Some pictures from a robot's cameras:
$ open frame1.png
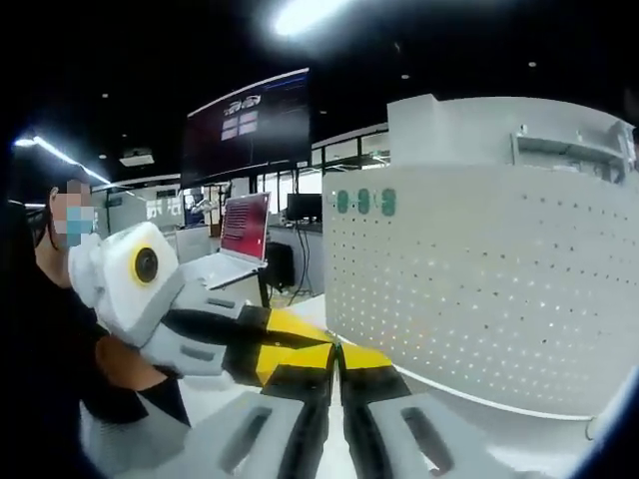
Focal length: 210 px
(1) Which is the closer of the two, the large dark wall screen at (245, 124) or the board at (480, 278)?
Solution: board
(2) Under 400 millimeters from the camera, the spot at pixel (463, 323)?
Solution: yes
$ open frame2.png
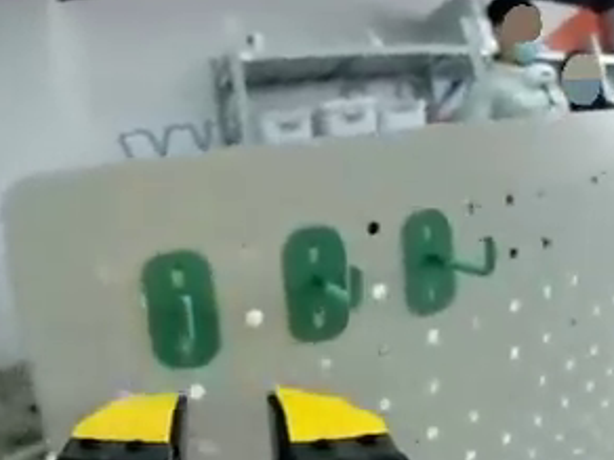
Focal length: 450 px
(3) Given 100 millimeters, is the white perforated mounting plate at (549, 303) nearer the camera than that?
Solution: no
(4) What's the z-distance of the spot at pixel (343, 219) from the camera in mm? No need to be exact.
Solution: 174
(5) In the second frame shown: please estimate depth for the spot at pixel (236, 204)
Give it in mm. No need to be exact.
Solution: 161
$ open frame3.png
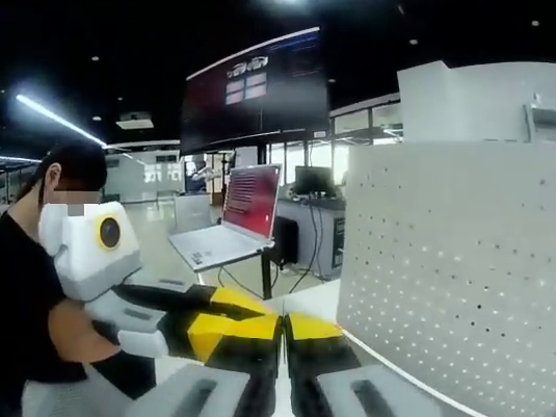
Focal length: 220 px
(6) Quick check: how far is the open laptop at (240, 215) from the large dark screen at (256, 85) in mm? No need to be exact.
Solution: 458
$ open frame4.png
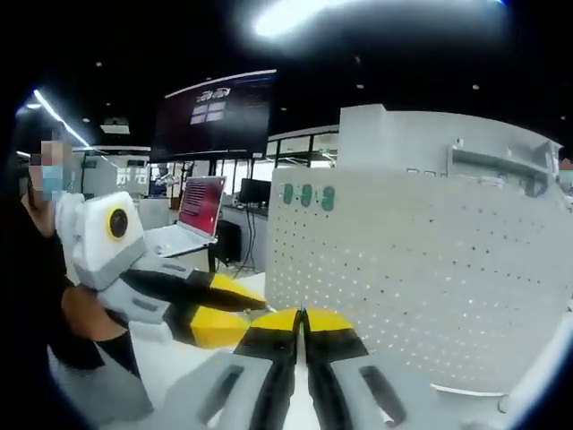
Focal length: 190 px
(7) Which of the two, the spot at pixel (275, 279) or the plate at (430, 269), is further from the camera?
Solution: spot at pixel (275, 279)
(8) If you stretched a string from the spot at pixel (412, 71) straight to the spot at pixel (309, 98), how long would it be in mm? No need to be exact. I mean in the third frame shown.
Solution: 2718
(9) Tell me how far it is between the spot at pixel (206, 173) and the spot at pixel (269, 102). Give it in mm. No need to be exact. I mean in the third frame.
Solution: 4461
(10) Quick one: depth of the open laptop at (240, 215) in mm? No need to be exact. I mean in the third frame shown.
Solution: 803
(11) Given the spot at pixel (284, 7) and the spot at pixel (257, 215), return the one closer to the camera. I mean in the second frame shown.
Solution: spot at pixel (257, 215)
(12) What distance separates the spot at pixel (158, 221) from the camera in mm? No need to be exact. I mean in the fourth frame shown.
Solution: 3294
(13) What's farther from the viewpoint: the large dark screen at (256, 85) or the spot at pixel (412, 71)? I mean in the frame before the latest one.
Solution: spot at pixel (412, 71)
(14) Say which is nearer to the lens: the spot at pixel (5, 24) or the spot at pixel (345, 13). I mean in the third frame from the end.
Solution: spot at pixel (5, 24)
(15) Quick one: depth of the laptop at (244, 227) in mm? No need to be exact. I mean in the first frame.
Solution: 751
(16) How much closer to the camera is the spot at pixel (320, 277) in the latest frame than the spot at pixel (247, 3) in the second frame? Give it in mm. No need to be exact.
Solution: 2214
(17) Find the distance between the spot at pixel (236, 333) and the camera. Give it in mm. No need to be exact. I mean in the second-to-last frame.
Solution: 80
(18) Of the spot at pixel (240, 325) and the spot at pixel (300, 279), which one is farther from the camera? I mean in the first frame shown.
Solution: spot at pixel (300, 279)
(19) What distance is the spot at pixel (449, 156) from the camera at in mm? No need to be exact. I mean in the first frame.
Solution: 2231
